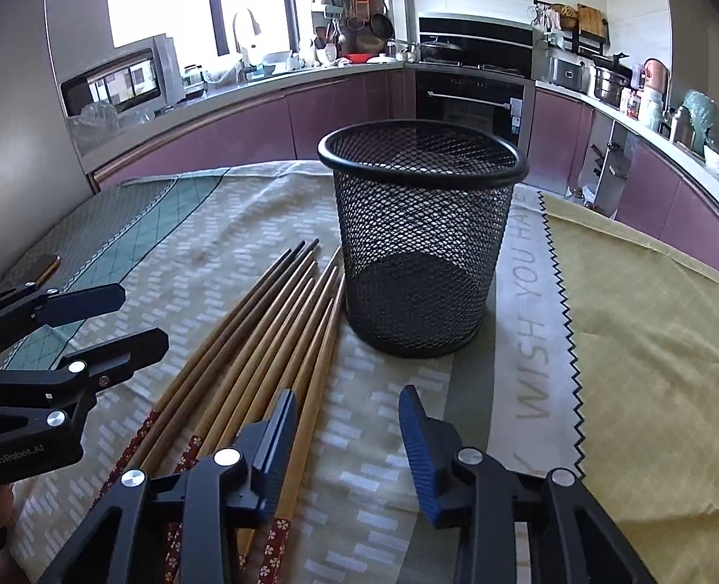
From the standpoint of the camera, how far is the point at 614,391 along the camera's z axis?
0.130 m

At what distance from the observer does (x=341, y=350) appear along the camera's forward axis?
0.541 ft

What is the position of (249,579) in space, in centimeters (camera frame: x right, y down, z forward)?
(-4.1, 11.0, 8.1)

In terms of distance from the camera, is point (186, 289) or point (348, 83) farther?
point (348, 83)

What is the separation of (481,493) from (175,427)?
0.141 m

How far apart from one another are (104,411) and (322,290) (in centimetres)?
15.7

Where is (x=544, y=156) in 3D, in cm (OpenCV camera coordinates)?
(129.5, -96.8, 183.9)

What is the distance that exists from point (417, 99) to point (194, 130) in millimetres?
1808

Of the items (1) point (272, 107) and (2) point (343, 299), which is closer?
(2) point (343, 299)

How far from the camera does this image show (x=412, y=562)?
0.087 metres

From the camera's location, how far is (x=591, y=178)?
56.14 inches

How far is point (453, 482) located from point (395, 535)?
0.170ft

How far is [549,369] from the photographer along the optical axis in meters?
0.147

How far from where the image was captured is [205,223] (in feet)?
0.920

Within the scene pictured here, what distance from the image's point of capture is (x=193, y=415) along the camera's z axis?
5.42 inches

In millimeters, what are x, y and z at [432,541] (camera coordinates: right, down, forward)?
(29, 94, 93)

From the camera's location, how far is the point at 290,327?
0.175 meters

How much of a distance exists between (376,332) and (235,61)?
158.5 cm

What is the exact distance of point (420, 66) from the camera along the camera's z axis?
1.787m

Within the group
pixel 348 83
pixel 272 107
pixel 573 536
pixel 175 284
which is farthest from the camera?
pixel 348 83

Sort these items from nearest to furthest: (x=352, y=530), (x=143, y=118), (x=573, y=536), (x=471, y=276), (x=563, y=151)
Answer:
1. (x=573, y=536)
2. (x=352, y=530)
3. (x=471, y=276)
4. (x=143, y=118)
5. (x=563, y=151)

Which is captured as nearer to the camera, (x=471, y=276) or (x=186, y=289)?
(x=471, y=276)

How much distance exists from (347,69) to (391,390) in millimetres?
1591
